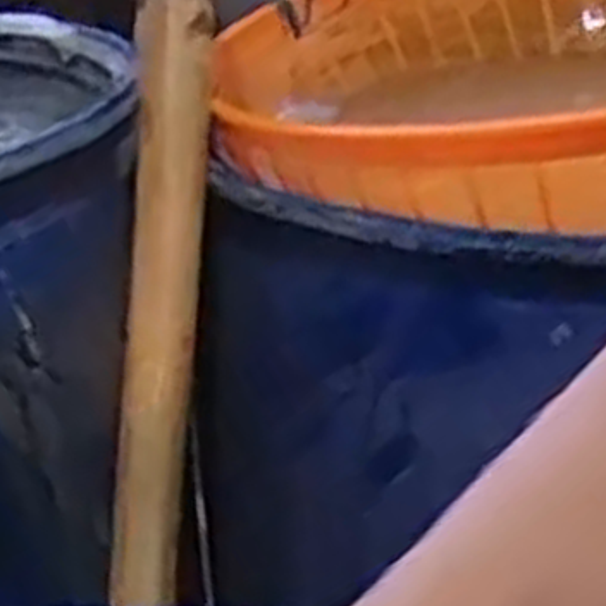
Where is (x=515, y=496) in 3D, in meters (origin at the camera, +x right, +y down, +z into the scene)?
(0.068, 0.063, 0.440)

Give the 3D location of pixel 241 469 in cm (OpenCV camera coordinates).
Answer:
(-3.8, 10.4, 83.2)

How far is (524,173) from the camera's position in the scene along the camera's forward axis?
2.269 ft

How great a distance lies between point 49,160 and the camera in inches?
28.87

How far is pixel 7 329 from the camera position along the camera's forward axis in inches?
28.57

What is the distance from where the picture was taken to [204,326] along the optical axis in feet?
2.726

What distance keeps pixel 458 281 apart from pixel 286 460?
0.534ft

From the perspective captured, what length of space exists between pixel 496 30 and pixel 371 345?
47.2 centimetres

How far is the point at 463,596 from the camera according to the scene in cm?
42.8

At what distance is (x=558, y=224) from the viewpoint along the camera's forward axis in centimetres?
70.5

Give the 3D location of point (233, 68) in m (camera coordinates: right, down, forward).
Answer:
(-0.055, -0.183, 1.042)

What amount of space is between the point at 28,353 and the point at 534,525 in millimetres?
384

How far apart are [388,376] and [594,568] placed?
338mm

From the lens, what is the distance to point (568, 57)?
3.720ft

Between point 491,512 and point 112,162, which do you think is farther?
point 112,162

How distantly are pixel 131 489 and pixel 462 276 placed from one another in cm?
23.1

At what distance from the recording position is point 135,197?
0.825m

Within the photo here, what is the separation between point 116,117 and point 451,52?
437 mm

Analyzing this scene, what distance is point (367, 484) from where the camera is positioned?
0.784m
